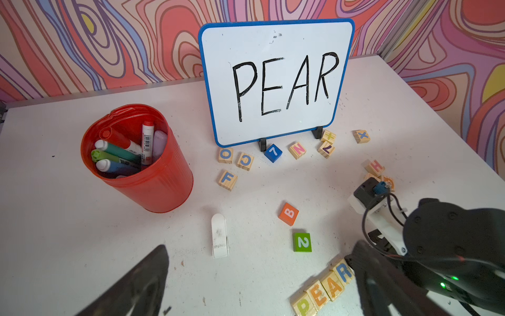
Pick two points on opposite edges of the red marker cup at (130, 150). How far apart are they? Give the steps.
Physical size: about 17.3 cm
Opposite edges: (107, 114), (170, 211)
Apparent size = sqrt((170 - 107)^2 + (211 - 114)^2) = 116 px
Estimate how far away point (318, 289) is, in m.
0.292
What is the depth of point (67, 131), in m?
0.382
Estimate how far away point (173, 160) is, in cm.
24.3
